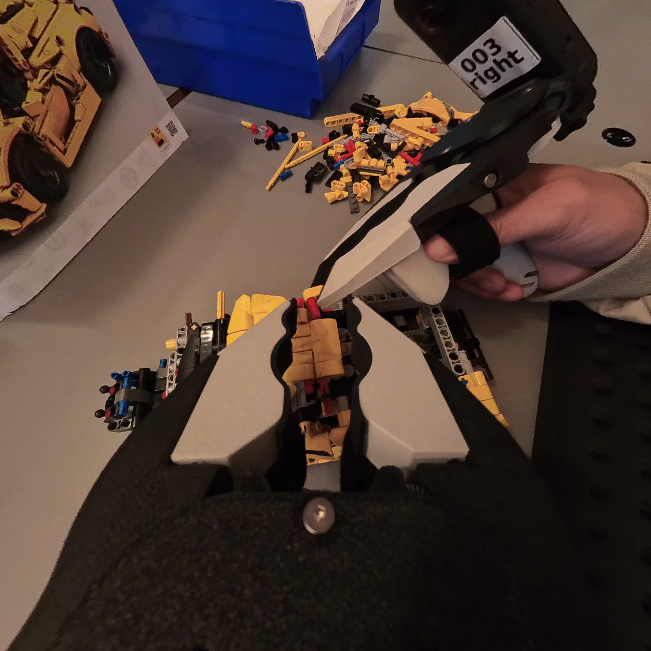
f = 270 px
Estimate the camera's range to point column 615, row 135. Measure in cm. Write numbers in words.

Thirty-two centimetres

Ranking point column 258, row 440 and point column 153, row 297 by distance from the camera, which comes out farther?

Point column 153, row 297

What's the z-distance of point column 316, row 582 from the camera? Measure in cm. Write numbers in words.

Four centimetres

I'm wondering how far point column 316, row 582 is from point column 642, row 624. Measure in cm. Write numbers in words.

Twenty-one centimetres

How much distance separates the camera from point column 243, row 388? Measure in cm. Write numbers in words.

Eight centimetres

the depth at point column 642, row 624? Measure in cm. Write numbers in words.

Thirteen centimetres

What's the length of the vector from point column 153, row 297 to point column 615, row 135? Measure in cm. Write numbers in words.

Fifty-three centimetres

Give the depth of point column 352, row 206 relative to the camera. Measure in cm. Write numbers in words.

Twenty-seven centimetres

